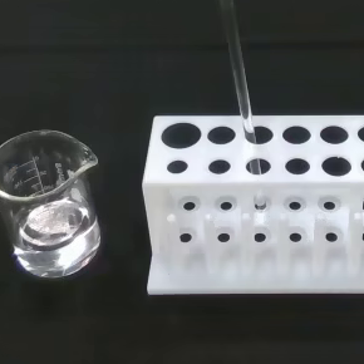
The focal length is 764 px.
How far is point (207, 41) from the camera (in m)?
0.81
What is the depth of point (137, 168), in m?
0.67
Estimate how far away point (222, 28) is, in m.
0.83
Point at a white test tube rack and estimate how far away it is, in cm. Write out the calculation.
Location: (300, 212)
Edges: (302, 116), (302, 291)
Size in pixels = 291 − 116 = 175 px
Real size ≈ 13.2 cm
Depth = focal length × real size / size in pixels = 764 × 13.2 / 175 = 57.6 cm
